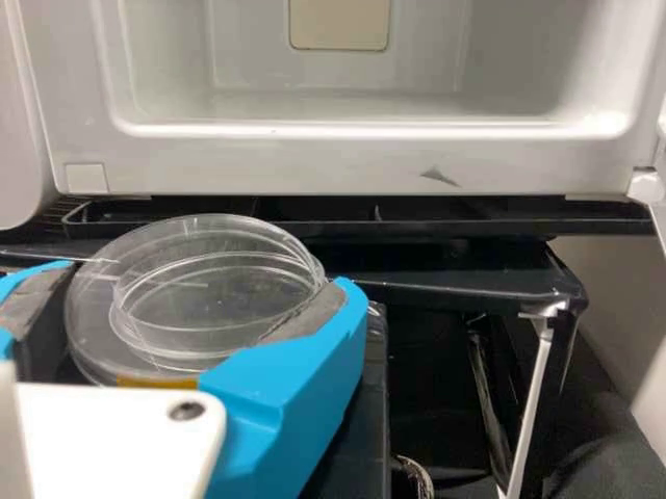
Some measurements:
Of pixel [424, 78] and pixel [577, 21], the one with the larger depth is pixel [424, 78].
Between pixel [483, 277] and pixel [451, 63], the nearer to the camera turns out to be pixel [483, 277].
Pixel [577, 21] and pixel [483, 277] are 17.8 centimetres apart.
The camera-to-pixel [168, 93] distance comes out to 32.0 centimetres.
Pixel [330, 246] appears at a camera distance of 28.0 centimetres.
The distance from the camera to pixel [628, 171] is 26.3 centimetres.
